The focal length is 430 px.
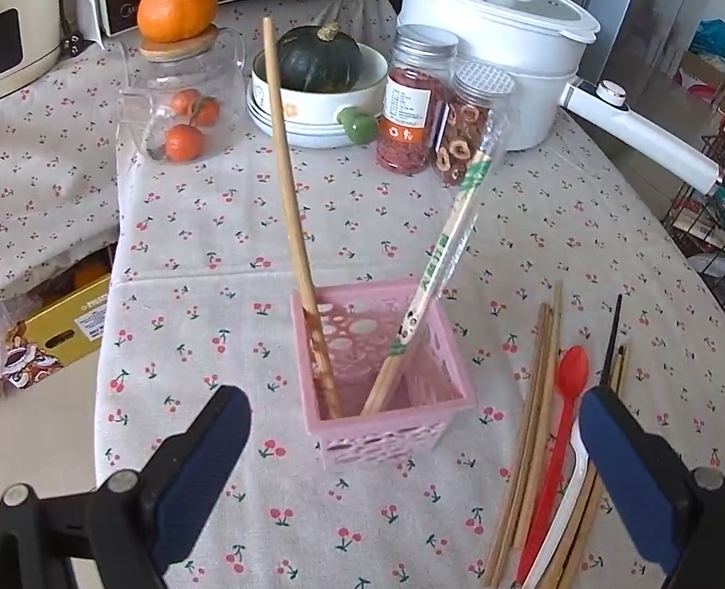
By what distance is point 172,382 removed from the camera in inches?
11.02

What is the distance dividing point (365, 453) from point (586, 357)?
19.5 centimetres

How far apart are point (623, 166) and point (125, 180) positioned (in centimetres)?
119.8

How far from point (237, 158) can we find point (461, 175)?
235mm

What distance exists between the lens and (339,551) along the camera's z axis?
0.22 m

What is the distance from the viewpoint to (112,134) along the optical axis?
48.5 cm

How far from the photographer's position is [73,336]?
1.822 feet

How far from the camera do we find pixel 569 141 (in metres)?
0.51

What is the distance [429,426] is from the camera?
0.21m

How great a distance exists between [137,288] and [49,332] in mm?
359

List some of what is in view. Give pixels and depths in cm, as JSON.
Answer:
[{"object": "red spoon", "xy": [572, 375], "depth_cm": 29.6}, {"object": "pink perforated holder", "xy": [386, 425], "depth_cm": 18.5}, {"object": "white spoon", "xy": [554, 534], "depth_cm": 22.4}, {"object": "green squash", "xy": [316, 80], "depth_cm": 39.1}, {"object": "bare wooden chopstick", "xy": [288, 191], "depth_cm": 18.0}, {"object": "long handle", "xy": [649, 137], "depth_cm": 36.5}]

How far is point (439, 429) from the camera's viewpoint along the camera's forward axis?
0.22m

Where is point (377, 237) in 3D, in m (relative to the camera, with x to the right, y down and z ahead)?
(0.013, -0.050, 0.374)

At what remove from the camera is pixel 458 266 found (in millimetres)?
363

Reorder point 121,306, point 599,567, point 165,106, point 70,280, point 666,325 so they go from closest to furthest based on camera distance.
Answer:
point 599,567 < point 121,306 < point 666,325 < point 165,106 < point 70,280

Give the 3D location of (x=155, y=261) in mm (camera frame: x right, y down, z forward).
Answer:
(-178, -26, 335)

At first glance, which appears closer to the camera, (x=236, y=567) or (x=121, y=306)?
(x=236, y=567)

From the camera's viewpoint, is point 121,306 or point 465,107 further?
point 465,107
